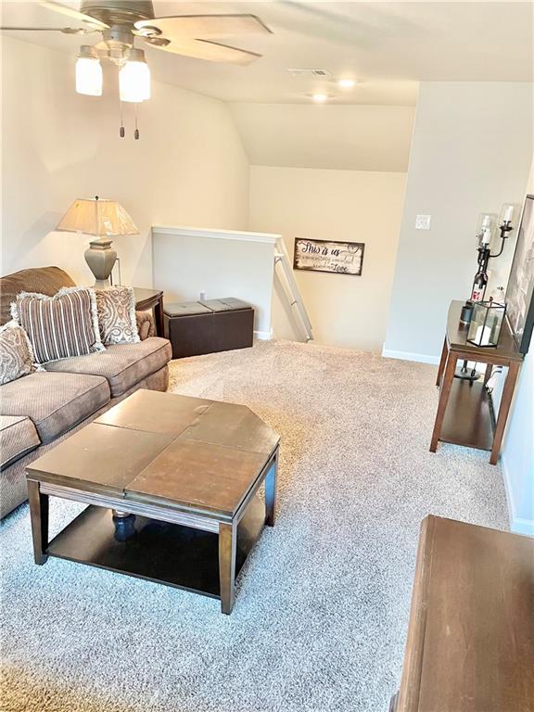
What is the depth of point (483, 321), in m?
2.807
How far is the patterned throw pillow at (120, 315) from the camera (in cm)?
335.5
